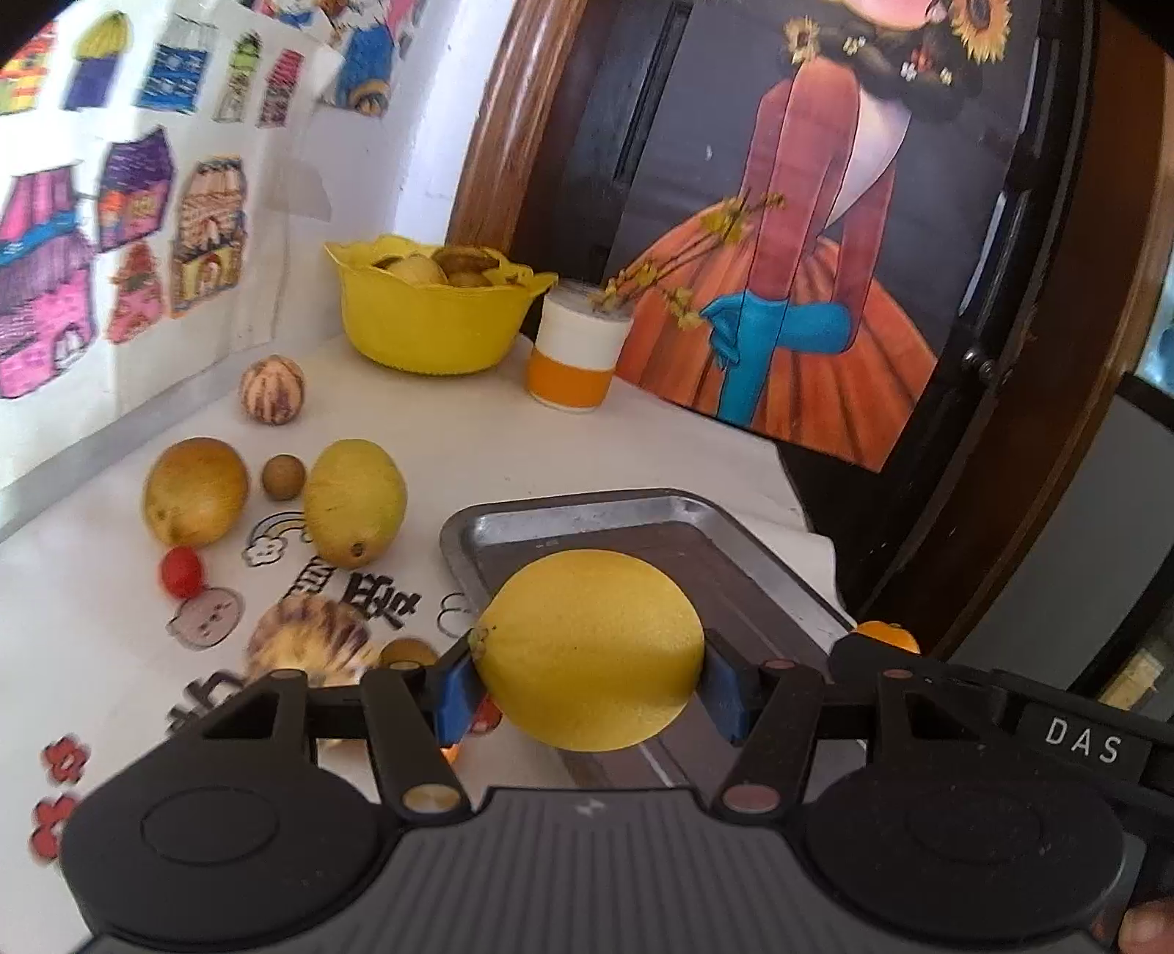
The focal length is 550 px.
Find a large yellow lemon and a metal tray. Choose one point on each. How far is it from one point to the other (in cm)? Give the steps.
Large yellow lemon: at (588, 647), depth ≈ 11.9 cm
Metal tray: at (743, 591), depth ≈ 31.8 cm
Gap across the image ≈ 9.4 cm
Depth gap = 31.8 − 11.9 = 19.9 cm
Total distance = √(gap across the image² + depth gap²) = √(9.4² + 19.9²) = 22.0 cm
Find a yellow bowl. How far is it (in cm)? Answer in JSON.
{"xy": [425, 329], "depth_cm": 40.6}
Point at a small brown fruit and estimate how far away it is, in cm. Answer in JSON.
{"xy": [283, 478], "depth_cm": 26.3}
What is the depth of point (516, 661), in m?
0.120
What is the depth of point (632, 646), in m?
0.120
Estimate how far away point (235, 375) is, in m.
0.344
